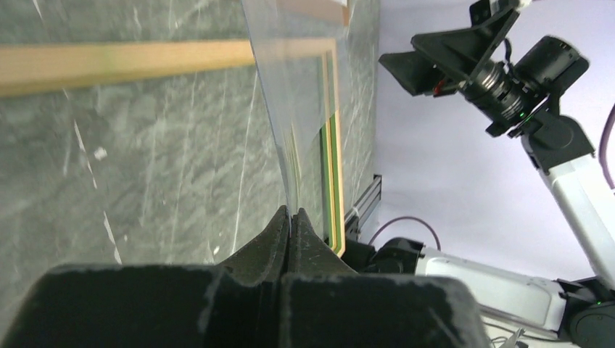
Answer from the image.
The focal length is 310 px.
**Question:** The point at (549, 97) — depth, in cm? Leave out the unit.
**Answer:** 40.7

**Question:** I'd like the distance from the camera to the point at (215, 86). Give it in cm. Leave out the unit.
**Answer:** 26.7

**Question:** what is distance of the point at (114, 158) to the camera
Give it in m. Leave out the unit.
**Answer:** 0.199

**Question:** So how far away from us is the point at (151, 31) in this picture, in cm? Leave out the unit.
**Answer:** 20.8

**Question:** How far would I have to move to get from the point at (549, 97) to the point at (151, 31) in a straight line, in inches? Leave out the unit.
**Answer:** 18.4

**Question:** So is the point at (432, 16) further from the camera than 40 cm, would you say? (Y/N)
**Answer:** Y

